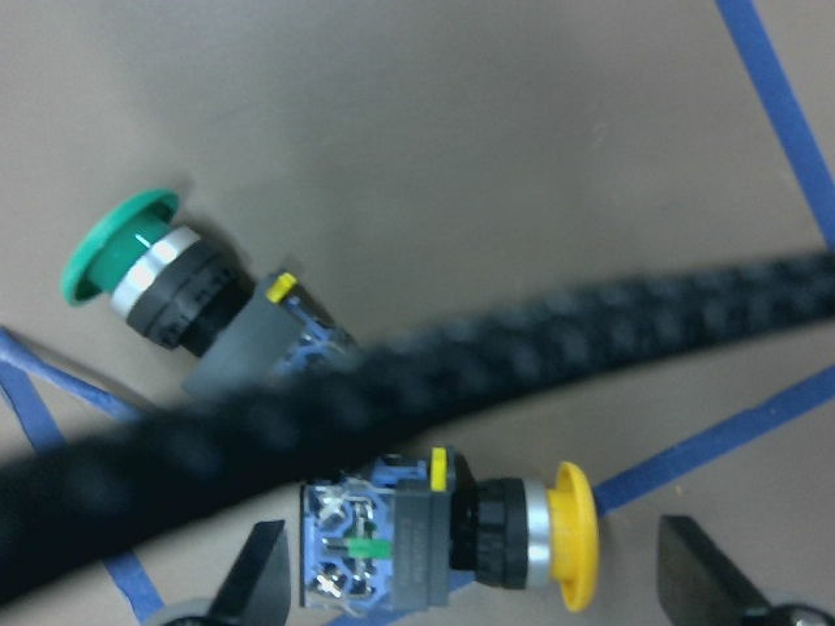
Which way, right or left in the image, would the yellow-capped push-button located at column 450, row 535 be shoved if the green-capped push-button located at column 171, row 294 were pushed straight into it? Right
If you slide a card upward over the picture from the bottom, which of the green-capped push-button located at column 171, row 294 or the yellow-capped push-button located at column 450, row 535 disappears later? The green-capped push-button
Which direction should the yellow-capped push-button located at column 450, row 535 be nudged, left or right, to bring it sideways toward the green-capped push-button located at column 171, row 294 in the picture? Left
